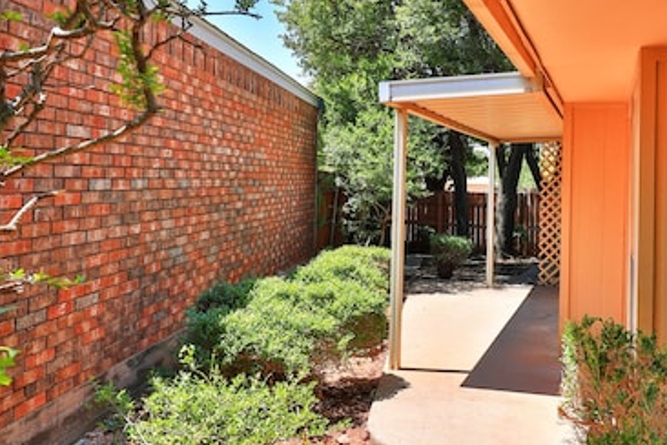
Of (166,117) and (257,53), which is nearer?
(166,117)

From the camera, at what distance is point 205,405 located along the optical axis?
3.36m

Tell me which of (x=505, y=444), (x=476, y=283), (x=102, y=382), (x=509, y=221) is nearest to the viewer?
(x=505, y=444)

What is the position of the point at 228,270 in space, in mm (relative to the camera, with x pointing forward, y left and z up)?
(7355, 1142, -531)

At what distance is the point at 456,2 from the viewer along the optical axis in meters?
12.1

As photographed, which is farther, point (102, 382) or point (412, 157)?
point (412, 157)

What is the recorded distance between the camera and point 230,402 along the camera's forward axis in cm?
335

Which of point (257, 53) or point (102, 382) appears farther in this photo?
point (257, 53)

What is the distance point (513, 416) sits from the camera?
451 centimetres

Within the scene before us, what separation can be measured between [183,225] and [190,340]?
4.23 ft

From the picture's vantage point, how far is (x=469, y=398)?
4.95 meters

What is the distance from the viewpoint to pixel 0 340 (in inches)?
147

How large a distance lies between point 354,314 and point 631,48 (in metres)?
3.05

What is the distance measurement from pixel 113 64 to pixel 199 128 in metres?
1.68

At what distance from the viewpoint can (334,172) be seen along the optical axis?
41.2 ft

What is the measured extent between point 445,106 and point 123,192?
9.54ft

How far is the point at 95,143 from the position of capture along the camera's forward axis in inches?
96.1

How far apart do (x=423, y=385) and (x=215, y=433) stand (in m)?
2.44

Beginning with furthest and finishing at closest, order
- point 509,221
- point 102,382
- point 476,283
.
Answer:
point 509,221
point 476,283
point 102,382

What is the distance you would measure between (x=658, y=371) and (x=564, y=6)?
182 centimetres

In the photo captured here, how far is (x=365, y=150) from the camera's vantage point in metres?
11.8

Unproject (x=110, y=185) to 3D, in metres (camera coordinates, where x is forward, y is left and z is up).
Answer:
(4.79, 1.57, 0.28)

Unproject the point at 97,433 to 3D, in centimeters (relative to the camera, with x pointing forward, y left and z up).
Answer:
(469, 159, -144)
